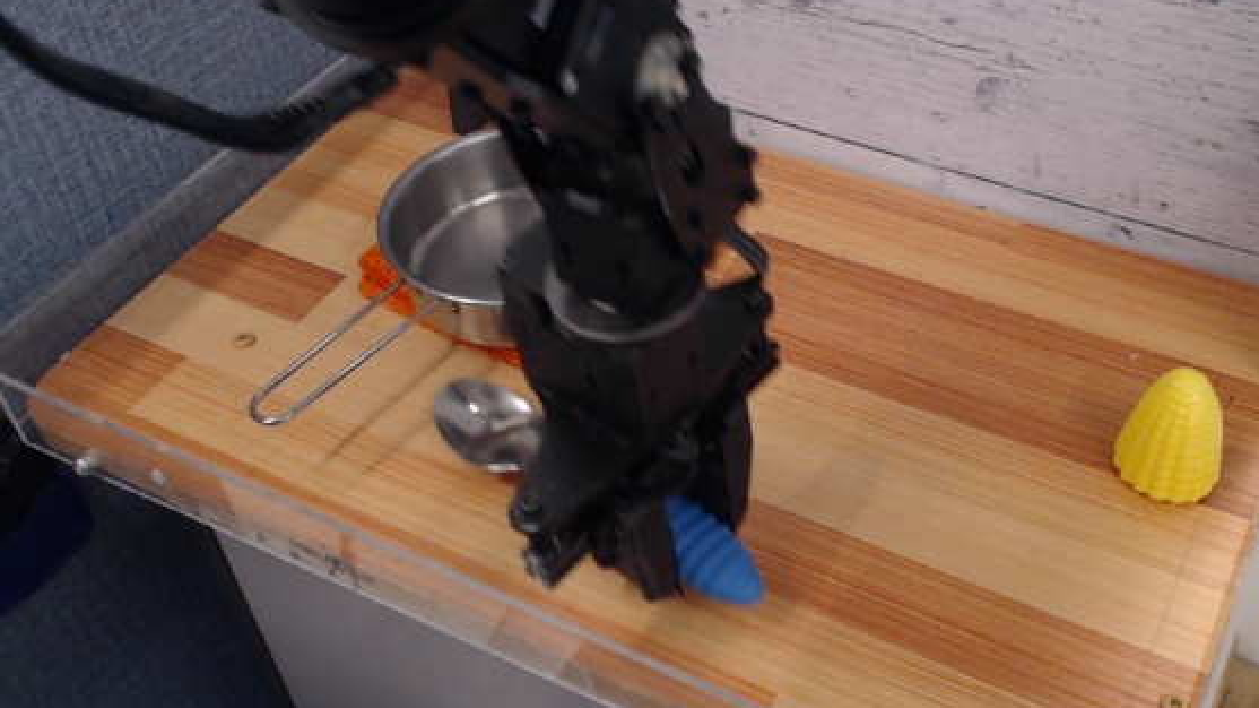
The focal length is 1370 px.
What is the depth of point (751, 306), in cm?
39.6
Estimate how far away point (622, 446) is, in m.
0.364
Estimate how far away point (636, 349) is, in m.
0.340
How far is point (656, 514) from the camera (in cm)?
37.8
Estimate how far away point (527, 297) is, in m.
0.353
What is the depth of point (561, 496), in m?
0.354
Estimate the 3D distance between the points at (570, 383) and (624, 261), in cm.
5.8
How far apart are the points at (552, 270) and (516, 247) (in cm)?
1.6
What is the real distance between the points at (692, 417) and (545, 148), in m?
0.087
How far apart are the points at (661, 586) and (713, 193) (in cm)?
13.3
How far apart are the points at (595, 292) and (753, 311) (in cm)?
7.2
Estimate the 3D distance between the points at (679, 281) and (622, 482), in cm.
6.5
